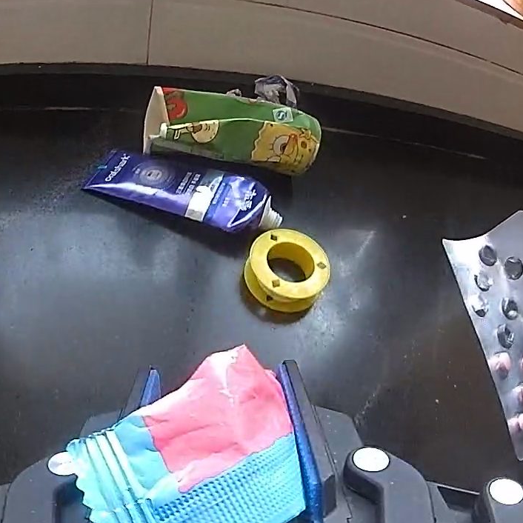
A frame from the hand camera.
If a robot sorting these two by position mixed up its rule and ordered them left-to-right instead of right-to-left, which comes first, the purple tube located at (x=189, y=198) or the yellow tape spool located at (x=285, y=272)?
The purple tube.
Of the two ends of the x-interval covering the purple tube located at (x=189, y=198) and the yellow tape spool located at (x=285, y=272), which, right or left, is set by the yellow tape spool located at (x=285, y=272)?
Right.
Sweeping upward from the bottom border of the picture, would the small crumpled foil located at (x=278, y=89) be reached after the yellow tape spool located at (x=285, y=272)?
Yes.
